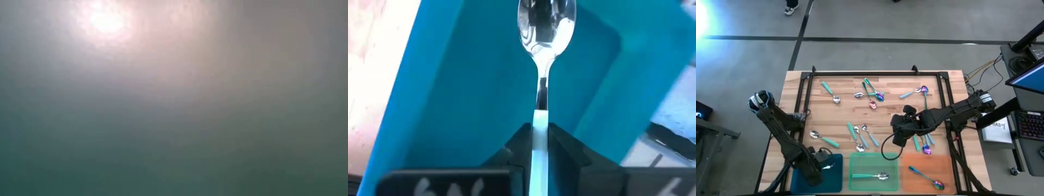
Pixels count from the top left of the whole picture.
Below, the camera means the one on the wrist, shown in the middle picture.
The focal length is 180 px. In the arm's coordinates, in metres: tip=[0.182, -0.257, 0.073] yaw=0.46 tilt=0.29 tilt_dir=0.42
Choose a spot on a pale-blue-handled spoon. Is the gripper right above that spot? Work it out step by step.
Pale-blue-handled spoon: at (545, 33)
Going straight down, the gripper lands at: (512, 92)
Gap right in the picture ~ 0.007 m
Gap up in the picture ~ 0.057 m
Picture right, in the arm's axes = (cos(yaw), sin(yaw)) = (cos(0.46), sin(0.46)) = (0.896, 0.444)
Picture up, in the arm's axes = (-sin(yaw), cos(yaw)) = (-0.444, 0.896)
Move = gap right * picture right + gap up * picture up = 0.007 * (0.896, 0.444) + 0.057 * (-0.444, 0.896) = (-0.019, 0.054) m
New position = tip + move = (0.182, -0.257) + (-0.019, 0.054) = (0.163, -0.203) m
Length of the move = sqrt((-0.019)**2 + 0.054**2) = 0.057 m
Lined up (within 0.02 m)? 0.057 >= 0.02, so no
